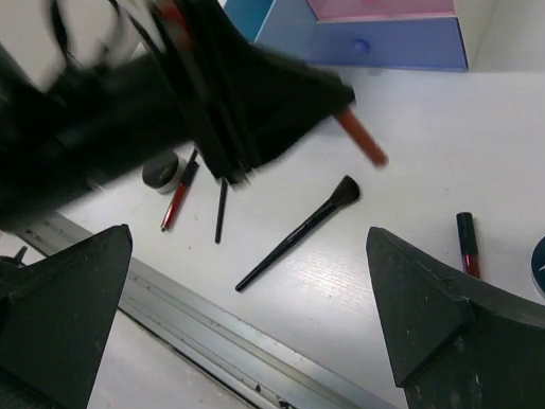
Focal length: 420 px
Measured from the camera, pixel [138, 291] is fifty-six centimetres away.
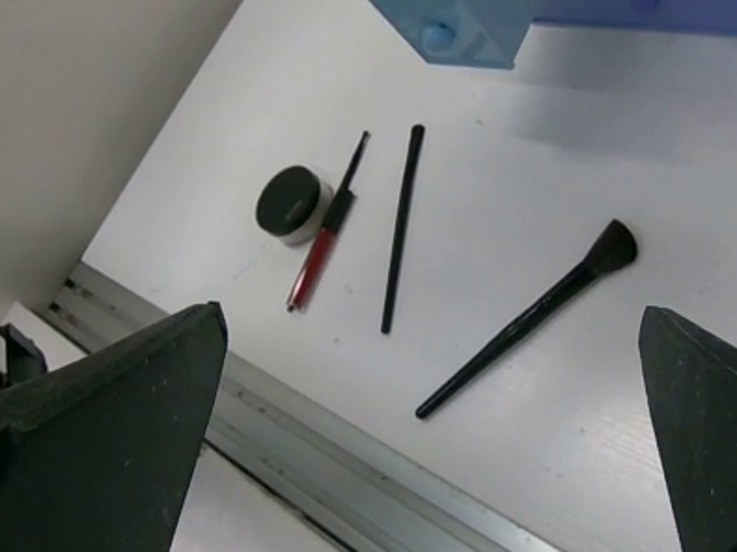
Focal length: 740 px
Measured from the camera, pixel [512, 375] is forty-five centimetres away.
